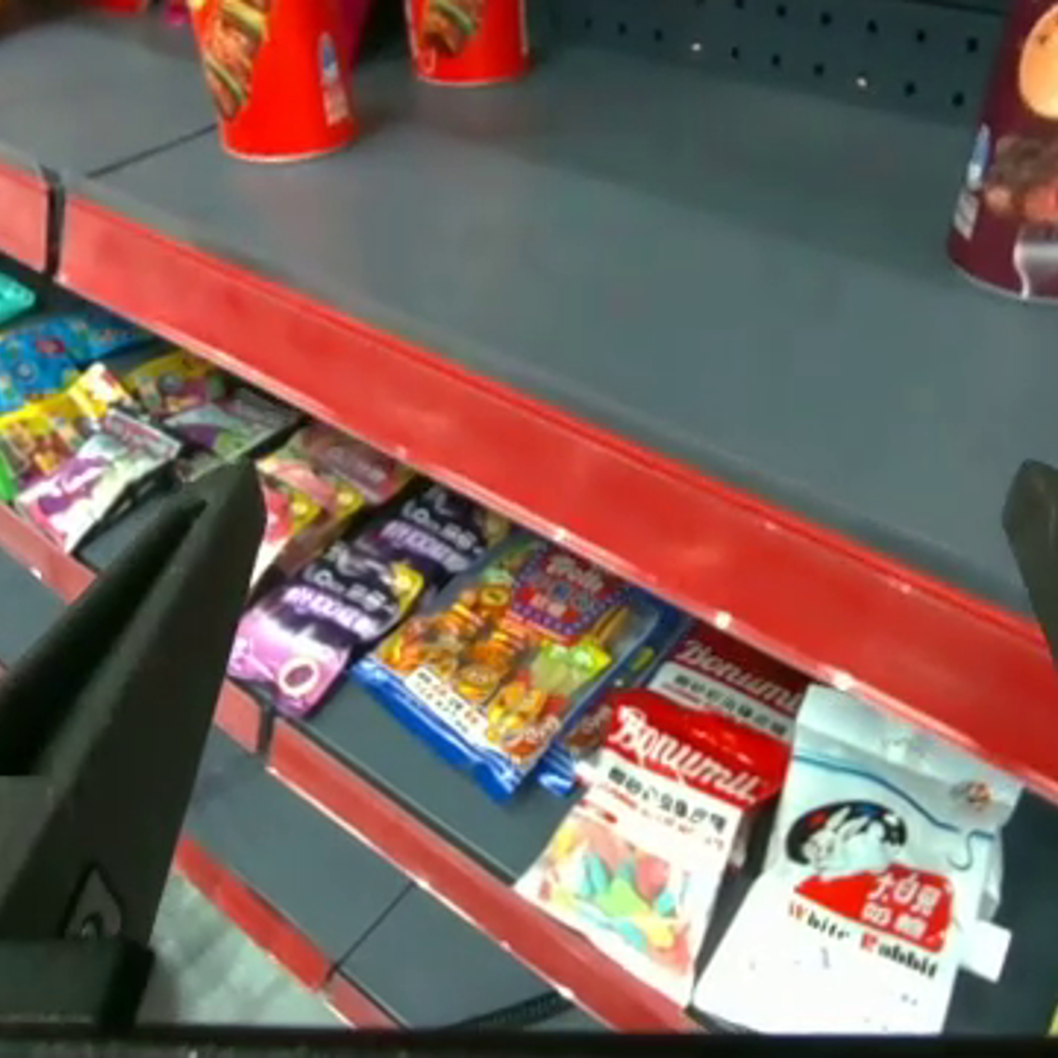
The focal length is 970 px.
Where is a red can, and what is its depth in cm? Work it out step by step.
Position in the image: (260, 63)
Edge pixels: (211, 85), (342, 68)
Size in the image = √((342 − 211)² + (85 − 68)²) = 132 px
Actual size ≈ 5.8 cm
Distance from the camera = focal length × actual size ÷ size in the image = 970 × 5.8 ÷ 132 = 42.6 cm
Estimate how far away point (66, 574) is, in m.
0.861
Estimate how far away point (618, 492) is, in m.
0.296
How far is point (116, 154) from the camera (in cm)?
46.0
